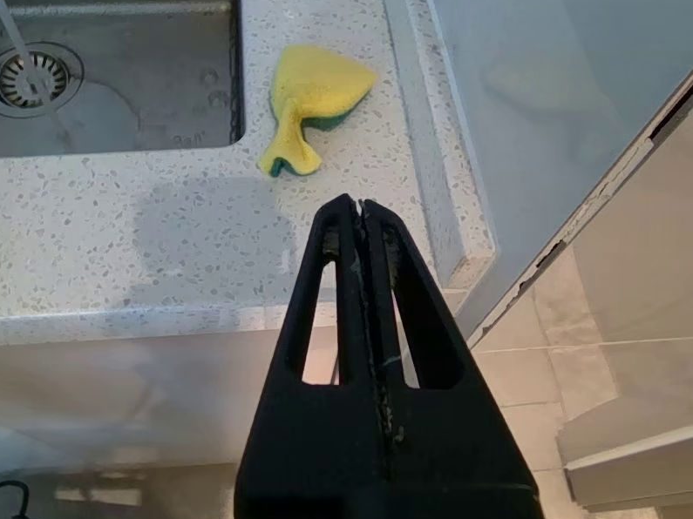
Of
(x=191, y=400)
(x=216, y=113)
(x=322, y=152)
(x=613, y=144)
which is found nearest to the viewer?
(x=613, y=144)

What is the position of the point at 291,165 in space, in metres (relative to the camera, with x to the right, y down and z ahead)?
(-0.031, -0.053, 0.312)

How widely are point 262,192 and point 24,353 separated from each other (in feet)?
0.54

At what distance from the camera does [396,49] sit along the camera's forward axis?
370 mm

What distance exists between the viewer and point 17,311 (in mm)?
273

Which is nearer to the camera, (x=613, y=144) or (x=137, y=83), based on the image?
(x=613, y=144)

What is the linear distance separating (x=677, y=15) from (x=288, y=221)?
0.684 ft

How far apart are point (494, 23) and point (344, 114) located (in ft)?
0.37

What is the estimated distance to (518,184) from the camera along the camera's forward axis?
0.786 ft

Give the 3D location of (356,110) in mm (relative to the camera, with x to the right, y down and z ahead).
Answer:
(6, -94, 351)

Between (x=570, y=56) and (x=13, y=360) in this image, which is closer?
(x=570, y=56)

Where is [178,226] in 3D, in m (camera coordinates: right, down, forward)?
(-0.093, -0.018, 0.302)

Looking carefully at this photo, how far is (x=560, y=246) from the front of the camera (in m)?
0.22

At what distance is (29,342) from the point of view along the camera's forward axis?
0.29 metres

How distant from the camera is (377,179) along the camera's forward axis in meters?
0.33

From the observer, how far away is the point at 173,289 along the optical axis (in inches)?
11.25

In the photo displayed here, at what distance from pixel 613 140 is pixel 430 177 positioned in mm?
143

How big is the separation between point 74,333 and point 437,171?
8.28 inches

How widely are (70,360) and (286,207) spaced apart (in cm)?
16.1

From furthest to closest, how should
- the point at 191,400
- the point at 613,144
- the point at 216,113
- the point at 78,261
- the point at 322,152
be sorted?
the point at 216,113 > the point at 191,400 > the point at 322,152 > the point at 78,261 > the point at 613,144

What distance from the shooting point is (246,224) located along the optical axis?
1.009 feet

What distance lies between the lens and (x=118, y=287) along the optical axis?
11.15 inches

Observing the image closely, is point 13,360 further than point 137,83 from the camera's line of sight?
No
